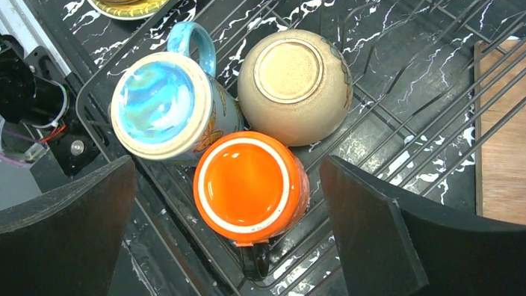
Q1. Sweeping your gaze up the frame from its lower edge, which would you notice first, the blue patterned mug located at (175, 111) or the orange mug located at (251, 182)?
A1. the orange mug

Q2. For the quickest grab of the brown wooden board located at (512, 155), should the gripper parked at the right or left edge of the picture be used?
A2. right

